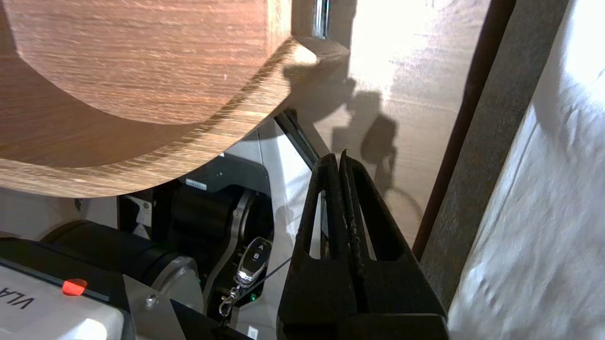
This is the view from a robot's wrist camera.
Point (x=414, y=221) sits 762 millimetres from the camera.
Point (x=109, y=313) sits 264 millimetres from the camera.
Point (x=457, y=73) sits 615 millimetres from the camera.
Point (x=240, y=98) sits 126 millimetres from the camera.
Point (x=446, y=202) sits 590 millimetres from the camera.
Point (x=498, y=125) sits 428 millimetres from the camera.
